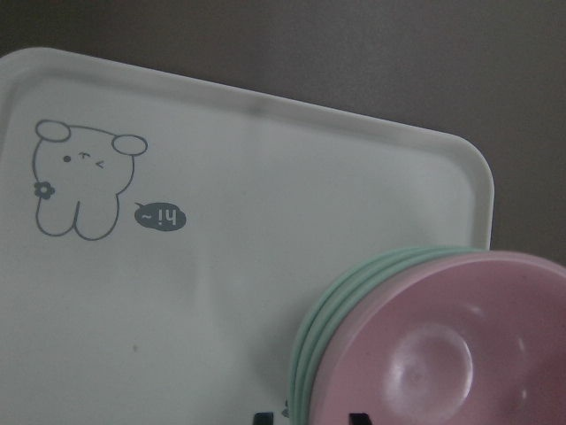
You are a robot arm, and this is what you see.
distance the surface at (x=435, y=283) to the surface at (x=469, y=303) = 25 millimetres
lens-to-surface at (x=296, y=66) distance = 260 millimetres
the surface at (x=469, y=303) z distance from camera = 204 millimetres
